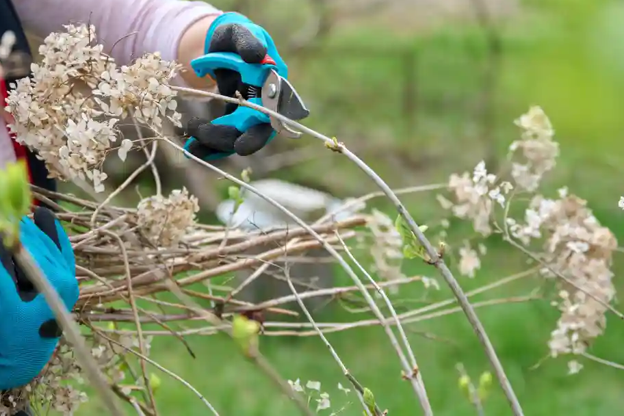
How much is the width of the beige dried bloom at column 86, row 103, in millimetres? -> Somewhere near 138 millimetres.
